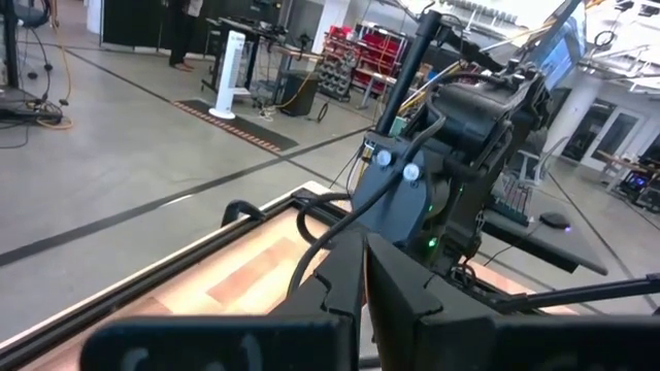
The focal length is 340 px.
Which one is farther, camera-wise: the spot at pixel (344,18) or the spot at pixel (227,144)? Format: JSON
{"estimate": "spot at pixel (344,18)"}
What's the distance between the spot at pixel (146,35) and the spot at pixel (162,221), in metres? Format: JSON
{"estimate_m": 4.09}
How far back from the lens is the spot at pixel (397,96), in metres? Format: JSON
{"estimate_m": 1.00}
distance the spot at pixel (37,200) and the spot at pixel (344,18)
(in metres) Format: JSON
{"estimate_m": 4.54}
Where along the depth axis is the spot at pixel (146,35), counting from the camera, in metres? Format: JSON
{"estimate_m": 4.74}
